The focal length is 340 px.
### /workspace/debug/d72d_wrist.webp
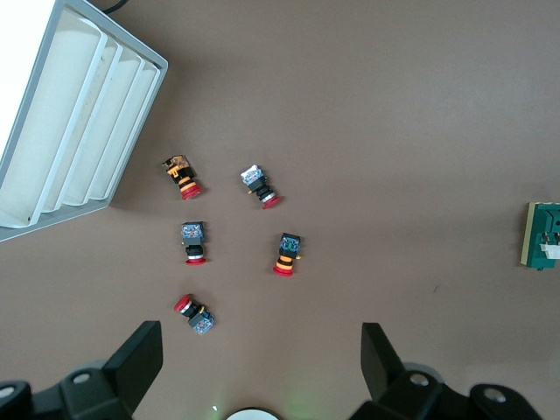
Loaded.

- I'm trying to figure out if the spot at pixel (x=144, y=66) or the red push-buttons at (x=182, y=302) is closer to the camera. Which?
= spot at pixel (x=144, y=66)
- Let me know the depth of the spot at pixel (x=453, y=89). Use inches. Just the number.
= 23.3
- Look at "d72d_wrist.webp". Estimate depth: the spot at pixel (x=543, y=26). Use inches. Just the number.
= 22.5
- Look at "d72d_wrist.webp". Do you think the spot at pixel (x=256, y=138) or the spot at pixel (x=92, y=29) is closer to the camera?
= spot at pixel (x=92, y=29)
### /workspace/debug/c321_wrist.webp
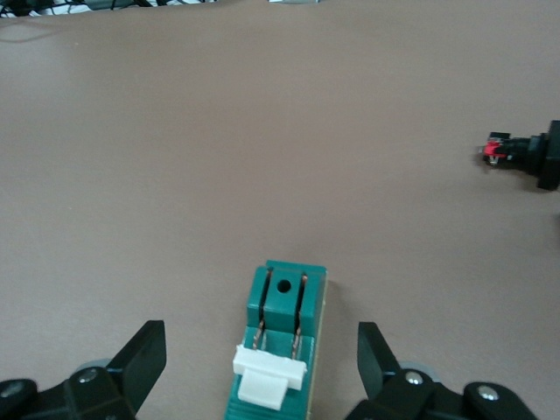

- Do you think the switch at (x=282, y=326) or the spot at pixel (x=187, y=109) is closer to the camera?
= switch at (x=282, y=326)
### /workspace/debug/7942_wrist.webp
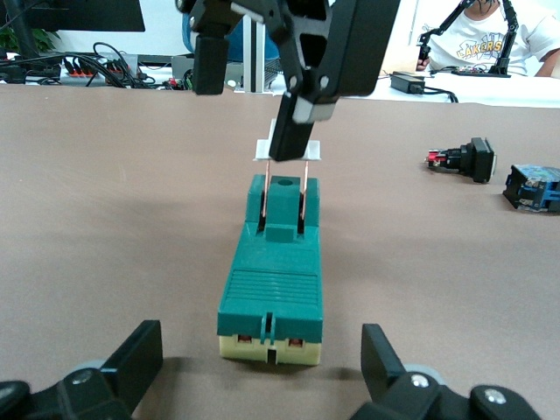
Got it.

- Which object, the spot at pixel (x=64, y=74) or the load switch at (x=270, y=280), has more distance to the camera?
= spot at pixel (x=64, y=74)
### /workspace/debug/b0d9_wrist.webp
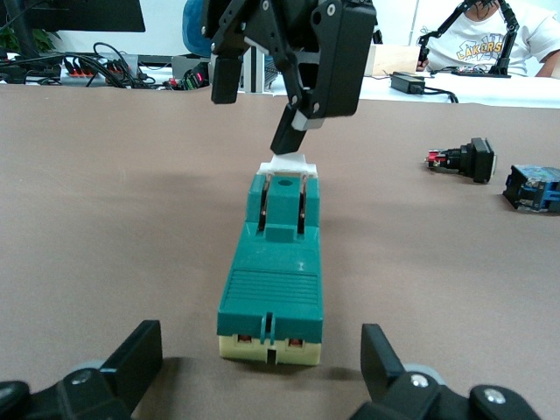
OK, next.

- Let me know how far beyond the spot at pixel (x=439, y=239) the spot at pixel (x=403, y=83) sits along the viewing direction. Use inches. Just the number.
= 24.1
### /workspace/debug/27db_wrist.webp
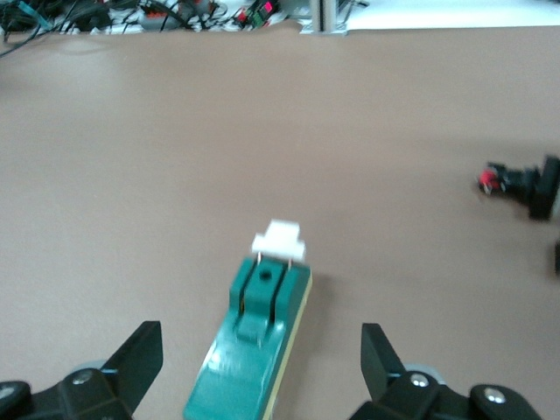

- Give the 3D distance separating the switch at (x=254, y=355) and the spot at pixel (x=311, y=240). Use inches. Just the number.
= 4.7
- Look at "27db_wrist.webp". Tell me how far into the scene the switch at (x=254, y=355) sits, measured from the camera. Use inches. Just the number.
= 8.1
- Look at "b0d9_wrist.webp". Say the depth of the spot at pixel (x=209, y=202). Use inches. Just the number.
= 10.9
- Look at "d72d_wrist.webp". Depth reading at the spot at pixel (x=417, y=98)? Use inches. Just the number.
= 23.4
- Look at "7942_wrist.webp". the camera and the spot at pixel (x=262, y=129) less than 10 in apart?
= No.
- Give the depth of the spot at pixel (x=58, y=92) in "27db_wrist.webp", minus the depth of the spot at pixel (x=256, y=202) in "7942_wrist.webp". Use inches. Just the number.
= 14.5
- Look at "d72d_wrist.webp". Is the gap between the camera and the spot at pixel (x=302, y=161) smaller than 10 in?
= No.
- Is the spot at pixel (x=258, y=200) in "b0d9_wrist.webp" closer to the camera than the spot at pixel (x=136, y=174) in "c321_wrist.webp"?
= Yes.
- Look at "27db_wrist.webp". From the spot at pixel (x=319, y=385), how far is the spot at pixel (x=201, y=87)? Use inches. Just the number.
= 17.6
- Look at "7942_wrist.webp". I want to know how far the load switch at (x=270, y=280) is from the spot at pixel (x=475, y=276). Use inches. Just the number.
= 5.4
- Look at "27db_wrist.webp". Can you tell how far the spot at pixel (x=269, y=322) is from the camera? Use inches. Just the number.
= 8.5
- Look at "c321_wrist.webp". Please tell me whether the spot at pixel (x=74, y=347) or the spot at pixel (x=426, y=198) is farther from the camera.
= spot at pixel (x=426, y=198)
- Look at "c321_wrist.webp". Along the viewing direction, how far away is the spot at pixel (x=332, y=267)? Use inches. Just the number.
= 10.2
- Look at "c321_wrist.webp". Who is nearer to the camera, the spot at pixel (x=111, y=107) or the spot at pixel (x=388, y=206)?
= spot at pixel (x=388, y=206)
